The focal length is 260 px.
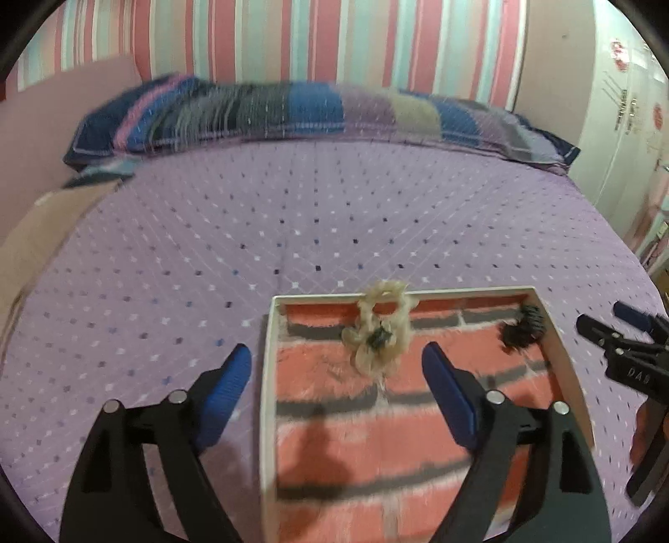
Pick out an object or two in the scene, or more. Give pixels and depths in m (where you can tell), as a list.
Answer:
- white wardrobe (619, 138)
- purple dotted bedspread (293, 217): 0.399 m
- white-rimmed box (268, 376): 0.196 m
- striped pillow (272, 113): 0.652 m

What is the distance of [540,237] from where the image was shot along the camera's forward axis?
16.34 inches

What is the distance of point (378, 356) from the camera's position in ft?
0.79

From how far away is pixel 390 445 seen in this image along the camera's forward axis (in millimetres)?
182

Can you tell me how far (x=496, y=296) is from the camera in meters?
0.28

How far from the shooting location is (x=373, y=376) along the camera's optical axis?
0.23 meters

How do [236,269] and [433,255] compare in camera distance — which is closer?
[236,269]

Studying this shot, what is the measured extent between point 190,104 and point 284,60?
0.61 metres

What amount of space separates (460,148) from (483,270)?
619 mm

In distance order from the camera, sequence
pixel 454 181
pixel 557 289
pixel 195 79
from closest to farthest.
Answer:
pixel 557 289, pixel 454 181, pixel 195 79

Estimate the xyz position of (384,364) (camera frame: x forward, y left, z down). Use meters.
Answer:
(0.237, -0.048, 0.087)

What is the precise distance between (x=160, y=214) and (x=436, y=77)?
1463 millimetres

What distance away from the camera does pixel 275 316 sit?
0.24m

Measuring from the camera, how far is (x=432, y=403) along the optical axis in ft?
0.68

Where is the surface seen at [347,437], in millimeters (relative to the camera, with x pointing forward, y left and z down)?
(187, -10, 139)

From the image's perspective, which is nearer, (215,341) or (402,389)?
(402,389)

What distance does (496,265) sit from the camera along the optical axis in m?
0.34

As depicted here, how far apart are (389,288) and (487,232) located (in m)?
0.29
